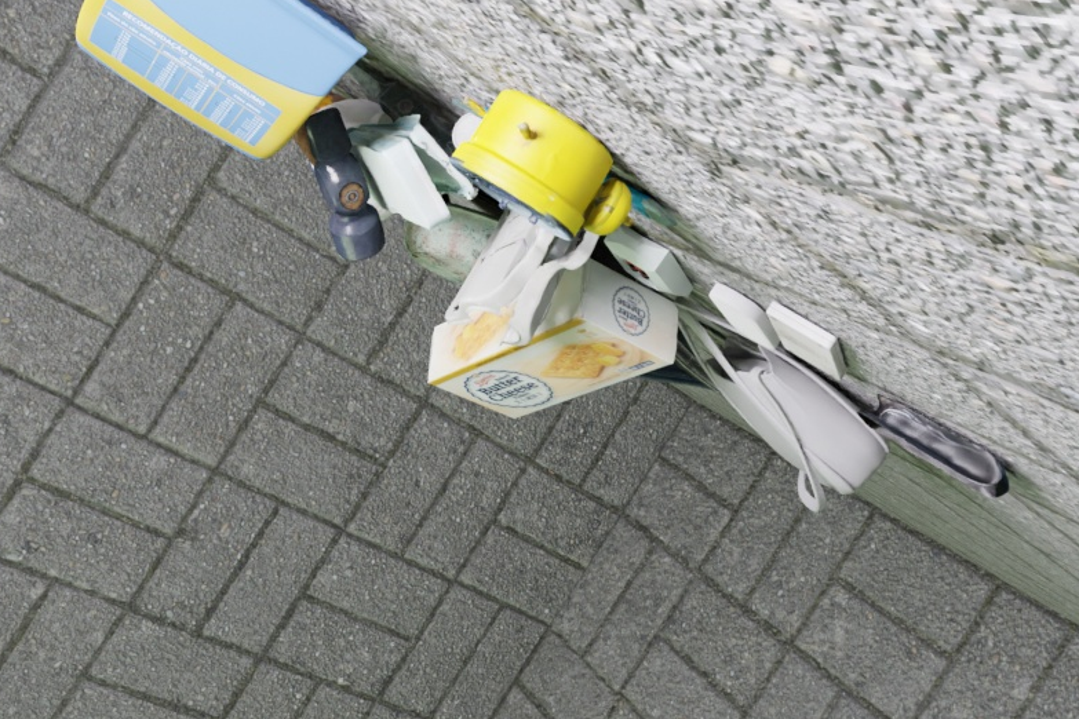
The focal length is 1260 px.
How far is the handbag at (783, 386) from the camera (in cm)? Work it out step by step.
Edge pixels: (713, 290), (865, 482)
Real span: about 22.1 cm
Span in pixels = sqrt((865 - 713)^2 + (482 - 290)^2) = 245 px
Depth = focal length * real span / span in pixels = 1260 * 22.1 / 245 = 113.7 cm
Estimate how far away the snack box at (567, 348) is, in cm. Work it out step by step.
Edge pixels: (431, 383), (671, 301)
Real span: about 21.5 cm
Span in pixels = sqrt((671 - 431)^2 + (383 - 301)^2) = 254 px
Depth = focal length * real span / span in pixels = 1260 * 21.5 / 254 = 106.7 cm
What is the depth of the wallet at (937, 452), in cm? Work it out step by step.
Edge pixels: (867, 411), (1009, 490)
Real span: about 12.4 cm
Span in pixels = sqrt((1009 - 867)^2 + (490 - 411)^2) = 162 px
Depth = focal length * real span / span in pixels = 1260 * 12.4 / 162 = 96.4 cm
